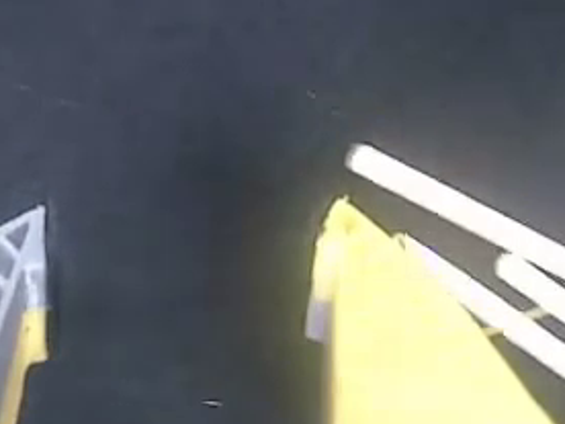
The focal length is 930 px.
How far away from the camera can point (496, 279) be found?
0.19 m

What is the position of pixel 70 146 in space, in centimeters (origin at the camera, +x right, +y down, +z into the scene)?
(-3.9, -1.2, 16.7)

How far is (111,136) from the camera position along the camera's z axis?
16.8 centimetres

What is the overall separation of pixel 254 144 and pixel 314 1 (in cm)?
2.9

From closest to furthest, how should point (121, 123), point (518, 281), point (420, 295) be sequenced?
point (420, 295) < point (121, 123) < point (518, 281)

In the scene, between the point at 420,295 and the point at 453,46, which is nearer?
the point at 420,295

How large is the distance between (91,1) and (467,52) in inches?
2.79

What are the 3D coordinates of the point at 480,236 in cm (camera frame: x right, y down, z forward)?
(3.7, 0.4, 18.6)

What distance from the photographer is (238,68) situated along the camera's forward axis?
0.17 meters

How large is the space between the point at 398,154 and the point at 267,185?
25 mm

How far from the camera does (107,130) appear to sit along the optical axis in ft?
0.55

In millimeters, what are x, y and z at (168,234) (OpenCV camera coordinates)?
(-21, 4, 174)

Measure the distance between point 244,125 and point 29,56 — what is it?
0.04m

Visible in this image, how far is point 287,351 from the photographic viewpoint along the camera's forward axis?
7.22 inches

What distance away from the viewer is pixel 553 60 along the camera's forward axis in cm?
18.2

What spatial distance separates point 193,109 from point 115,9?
2.3 centimetres

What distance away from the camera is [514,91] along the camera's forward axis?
0.18 meters

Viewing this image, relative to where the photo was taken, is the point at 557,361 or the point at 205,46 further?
the point at 557,361

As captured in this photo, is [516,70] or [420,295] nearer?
[420,295]

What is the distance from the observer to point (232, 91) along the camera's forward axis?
0.562ft

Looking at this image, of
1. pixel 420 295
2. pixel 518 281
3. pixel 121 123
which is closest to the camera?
pixel 420 295

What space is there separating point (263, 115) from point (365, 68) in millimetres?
21

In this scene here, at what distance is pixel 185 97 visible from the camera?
0.17 metres
